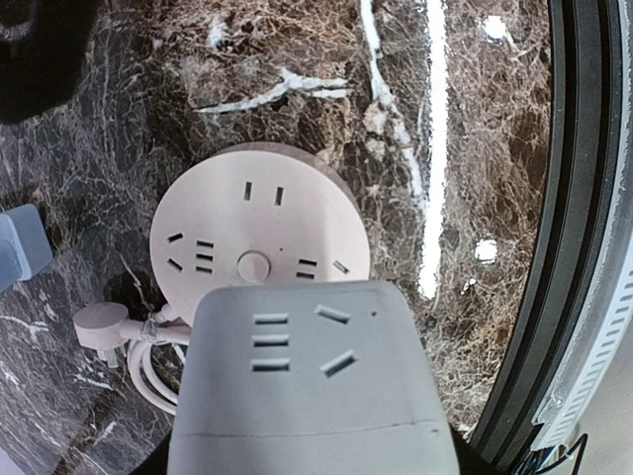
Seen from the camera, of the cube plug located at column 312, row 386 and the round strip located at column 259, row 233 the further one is the round strip.
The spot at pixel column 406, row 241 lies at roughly 6.7 inches from the camera.
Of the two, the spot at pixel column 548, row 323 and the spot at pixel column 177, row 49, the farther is the spot at pixel column 548, row 323.
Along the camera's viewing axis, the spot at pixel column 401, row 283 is 7.1 inches out.
